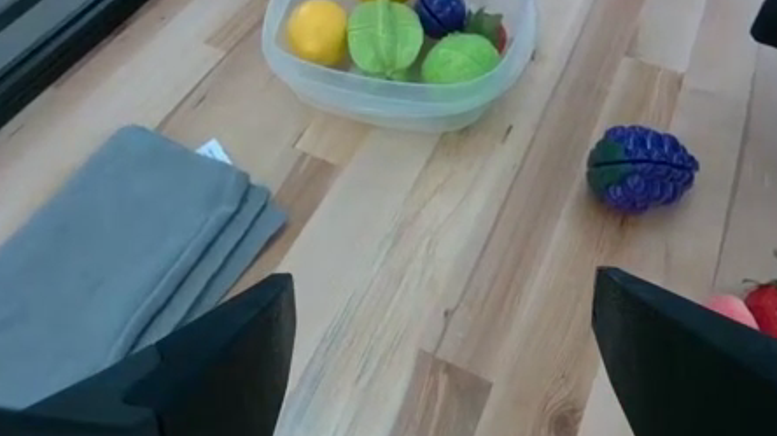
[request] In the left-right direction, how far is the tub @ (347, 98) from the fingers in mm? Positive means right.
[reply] -35
